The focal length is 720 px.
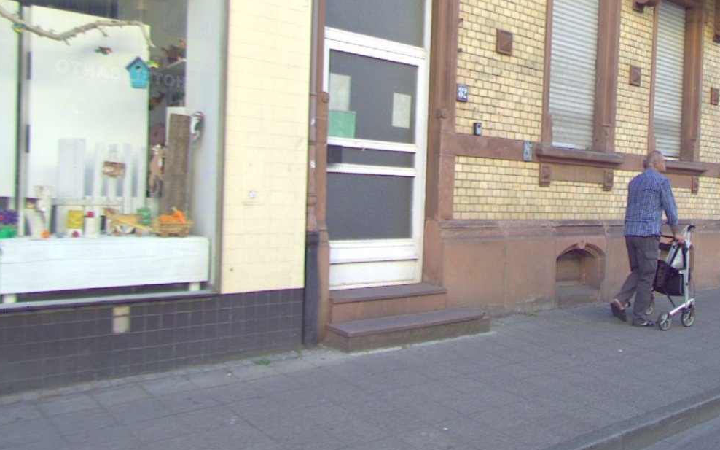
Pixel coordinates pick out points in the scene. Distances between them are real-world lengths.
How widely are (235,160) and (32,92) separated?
1.40 m

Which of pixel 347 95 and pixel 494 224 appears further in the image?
pixel 494 224

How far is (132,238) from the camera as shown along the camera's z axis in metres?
4.98

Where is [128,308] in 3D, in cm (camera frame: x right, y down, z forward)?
(-150, 52, 493)

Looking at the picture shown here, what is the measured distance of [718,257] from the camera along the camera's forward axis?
33.3 ft

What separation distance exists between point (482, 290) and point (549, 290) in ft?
3.53

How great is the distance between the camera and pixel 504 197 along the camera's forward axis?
7.38 metres

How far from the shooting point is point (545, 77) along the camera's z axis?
7.61 metres

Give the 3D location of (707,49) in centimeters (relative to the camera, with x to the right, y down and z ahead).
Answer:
(498, -241, 986)

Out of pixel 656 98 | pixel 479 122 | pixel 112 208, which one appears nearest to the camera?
pixel 112 208

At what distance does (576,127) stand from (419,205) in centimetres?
262

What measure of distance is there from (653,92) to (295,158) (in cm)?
556

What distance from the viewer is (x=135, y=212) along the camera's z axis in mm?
5106

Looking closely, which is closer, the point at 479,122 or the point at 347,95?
the point at 347,95

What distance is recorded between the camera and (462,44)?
272 inches

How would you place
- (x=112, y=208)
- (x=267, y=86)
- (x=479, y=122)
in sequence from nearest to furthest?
(x=112, y=208)
(x=267, y=86)
(x=479, y=122)

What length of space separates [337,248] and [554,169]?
113 inches

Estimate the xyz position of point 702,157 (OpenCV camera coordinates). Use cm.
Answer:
(488, -92, 986)

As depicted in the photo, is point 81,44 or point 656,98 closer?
point 81,44

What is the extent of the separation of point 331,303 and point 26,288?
2257mm

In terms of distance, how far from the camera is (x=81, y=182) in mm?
5363

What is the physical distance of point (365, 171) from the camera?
258 inches

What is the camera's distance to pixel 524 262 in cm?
745
